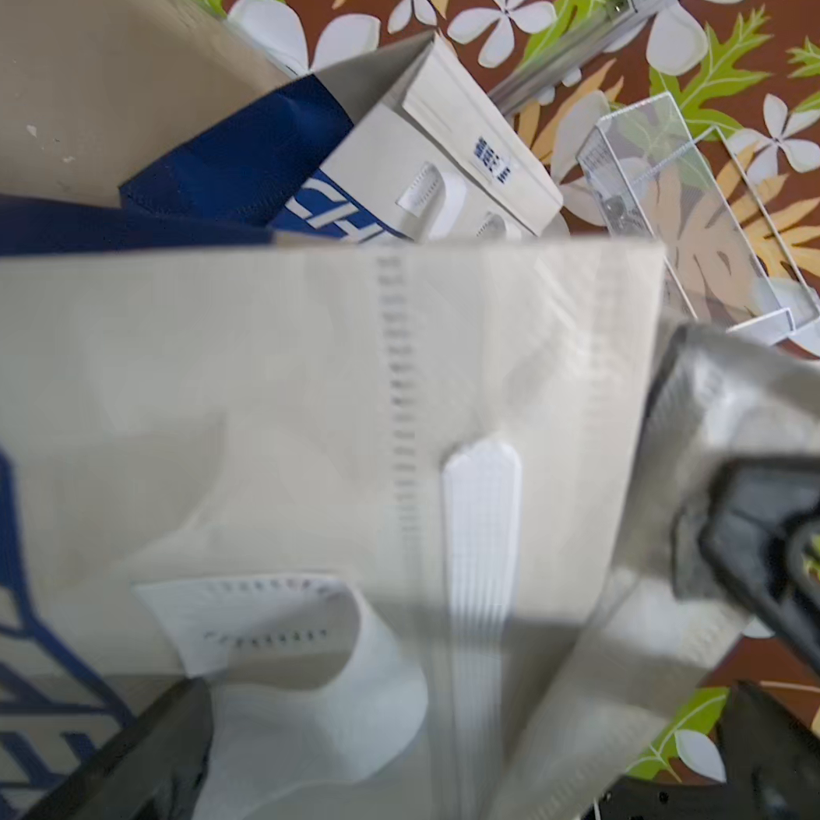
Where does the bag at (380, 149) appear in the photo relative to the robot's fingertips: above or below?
above

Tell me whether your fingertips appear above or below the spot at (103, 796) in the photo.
above

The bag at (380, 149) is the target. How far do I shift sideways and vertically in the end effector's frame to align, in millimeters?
48 mm left, 81 mm up

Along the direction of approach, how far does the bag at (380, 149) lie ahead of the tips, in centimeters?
24.5 cm

